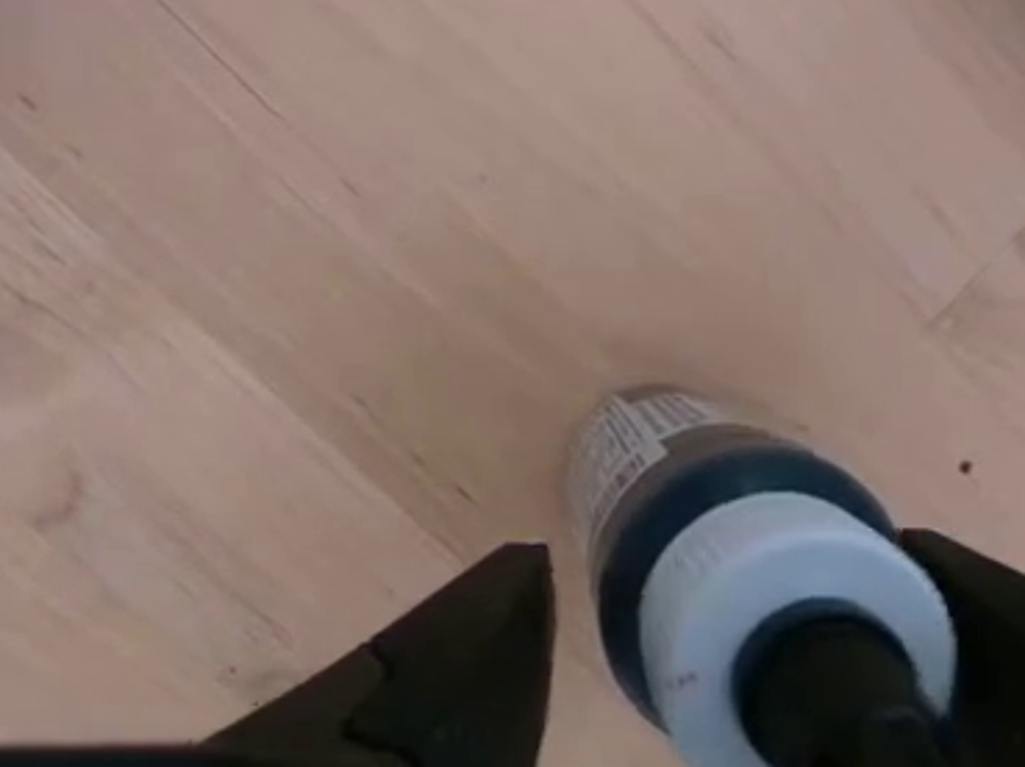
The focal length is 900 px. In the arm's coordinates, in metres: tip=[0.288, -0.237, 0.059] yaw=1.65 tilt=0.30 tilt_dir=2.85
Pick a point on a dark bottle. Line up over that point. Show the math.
Dark bottle: pixel (737, 559)
Spot straight below the gripper: (727, 561)
Error right in the picture ≈ -0.006 m
Error up in the picture ≈ 0.009 m
Picture right, in the arm's axes = (cos(yaw), sin(yaw)) = (cos(1.65), sin(1.65)) = (-0.079, 0.997)
Picture up, in the arm's axes = (-sin(yaw), cos(yaw)) = (-0.997, -0.079)
Move = error right · picture right + error up · picture up = -0.006 · (-0.079, 0.997) + 0.009 · (-0.997, -0.079) = (-0.008, -0.007) m
Target = tip + move = (0.288, -0.237) + (-0.008, -0.007) = (0.280, -0.244) m
Length of the move = √((-0.008)² + (-0.007)²) = 0.011 m
Lined up before the move (within 0.02 m)? 0.011 < 0.02, so yes
